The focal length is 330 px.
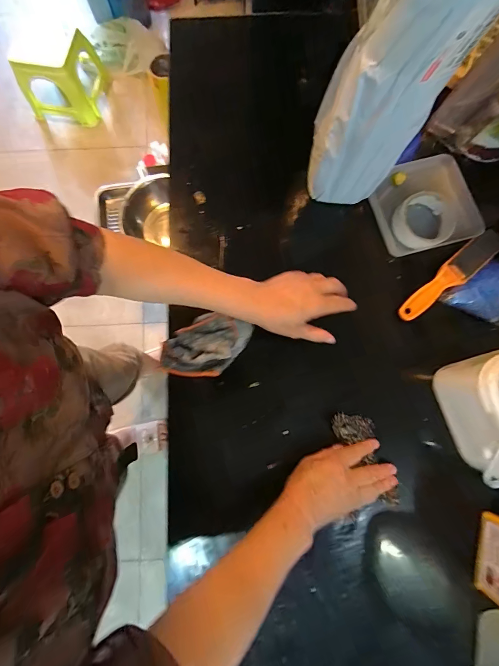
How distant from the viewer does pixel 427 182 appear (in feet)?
1.84

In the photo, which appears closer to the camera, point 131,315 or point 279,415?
point 279,415

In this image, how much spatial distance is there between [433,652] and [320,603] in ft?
0.66

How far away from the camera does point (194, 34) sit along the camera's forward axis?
23.93 inches

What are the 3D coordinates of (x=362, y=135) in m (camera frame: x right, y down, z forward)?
(0.135, -0.239, 0.373)

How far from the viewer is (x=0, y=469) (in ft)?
0.75

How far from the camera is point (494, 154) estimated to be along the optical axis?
565 mm

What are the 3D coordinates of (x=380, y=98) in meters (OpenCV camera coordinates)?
(0.137, -0.247, 0.320)

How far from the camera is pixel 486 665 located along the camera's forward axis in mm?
540

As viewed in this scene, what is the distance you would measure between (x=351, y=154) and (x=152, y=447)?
3.478 feet

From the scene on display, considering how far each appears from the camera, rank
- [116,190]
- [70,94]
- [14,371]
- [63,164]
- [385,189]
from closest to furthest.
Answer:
[14,371] → [385,189] → [116,190] → [70,94] → [63,164]

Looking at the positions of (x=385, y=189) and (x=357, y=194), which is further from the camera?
(x=385, y=189)

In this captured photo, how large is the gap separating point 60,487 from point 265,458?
1.000 ft

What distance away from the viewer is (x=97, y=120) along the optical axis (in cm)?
126.9

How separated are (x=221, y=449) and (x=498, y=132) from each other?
66.5 cm

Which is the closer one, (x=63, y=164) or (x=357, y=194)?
(x=357, y=194)

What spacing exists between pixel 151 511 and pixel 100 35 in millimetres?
1922

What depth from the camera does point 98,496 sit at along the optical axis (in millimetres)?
318

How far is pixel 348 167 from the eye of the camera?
17.47 inches

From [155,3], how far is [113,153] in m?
0.80

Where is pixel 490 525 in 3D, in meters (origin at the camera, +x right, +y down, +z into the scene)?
(0.323, 0.251, 0.519)

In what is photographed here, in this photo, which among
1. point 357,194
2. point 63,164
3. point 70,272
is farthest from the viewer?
point 63,164

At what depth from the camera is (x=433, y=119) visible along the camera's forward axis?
1.844 feet
